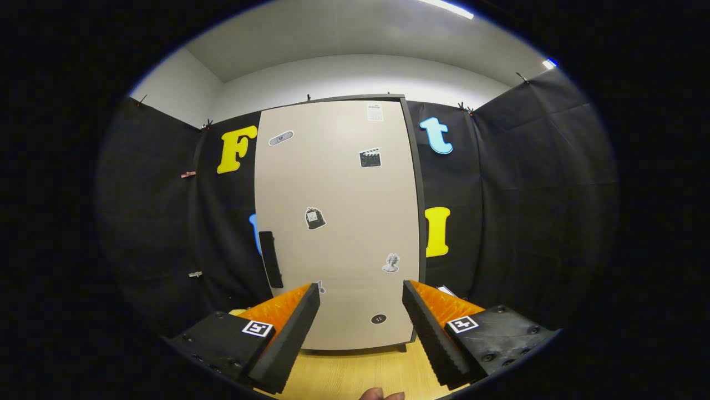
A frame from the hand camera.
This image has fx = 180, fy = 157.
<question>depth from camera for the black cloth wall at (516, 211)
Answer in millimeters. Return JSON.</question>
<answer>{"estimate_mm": 699}</answer>
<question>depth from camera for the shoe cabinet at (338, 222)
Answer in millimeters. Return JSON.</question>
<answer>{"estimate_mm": 317}</answer>
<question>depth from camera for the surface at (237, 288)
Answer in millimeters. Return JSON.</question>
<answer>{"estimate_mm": 707}</answer>
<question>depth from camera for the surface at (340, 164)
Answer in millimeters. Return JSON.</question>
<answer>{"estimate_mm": 320}</answer>
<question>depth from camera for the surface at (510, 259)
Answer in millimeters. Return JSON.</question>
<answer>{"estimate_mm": 712}</answer>
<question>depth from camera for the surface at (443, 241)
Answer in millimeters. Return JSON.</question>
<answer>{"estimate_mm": 896}</answer>
